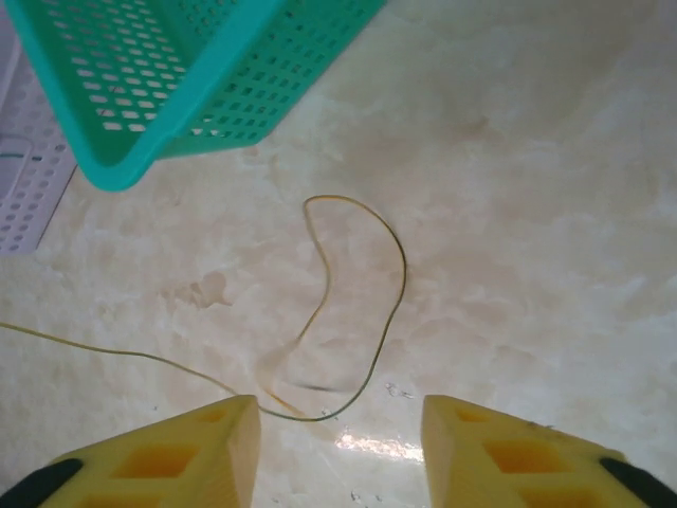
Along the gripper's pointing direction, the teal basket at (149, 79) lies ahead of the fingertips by 225 mm.
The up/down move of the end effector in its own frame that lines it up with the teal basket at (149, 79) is 60 mm up.
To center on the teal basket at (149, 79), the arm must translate left.
